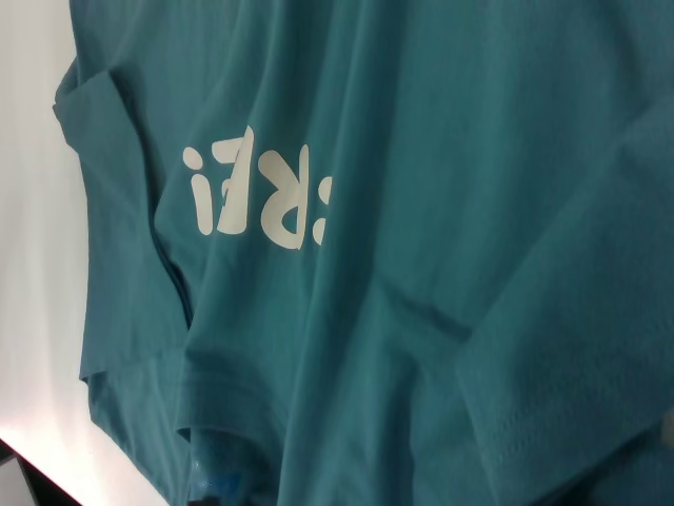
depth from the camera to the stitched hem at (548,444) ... 0.20 metres
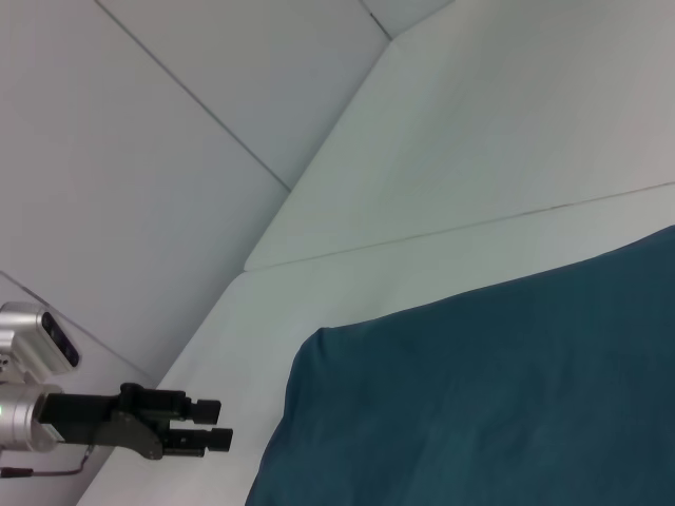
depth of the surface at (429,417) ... 0.47 metres
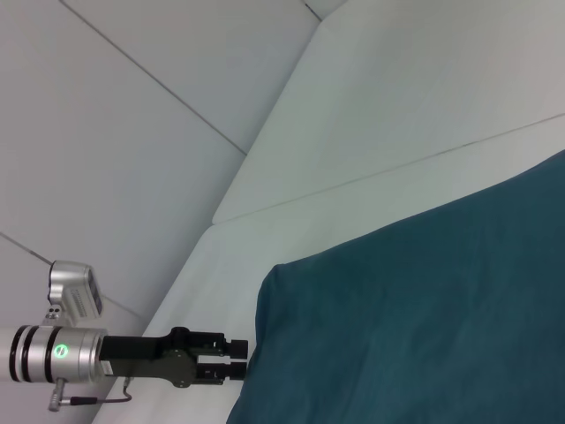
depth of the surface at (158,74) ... 1.11 metres
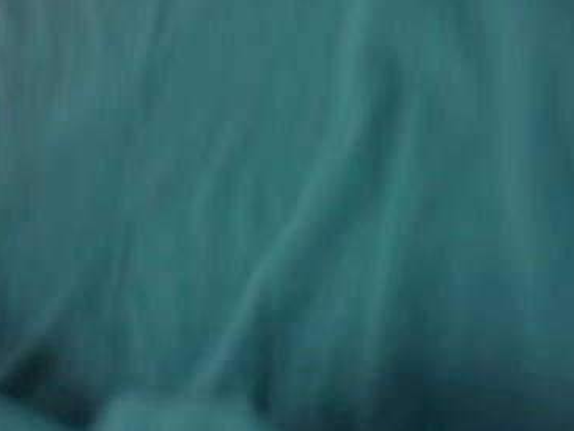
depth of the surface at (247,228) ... 0.39 metres
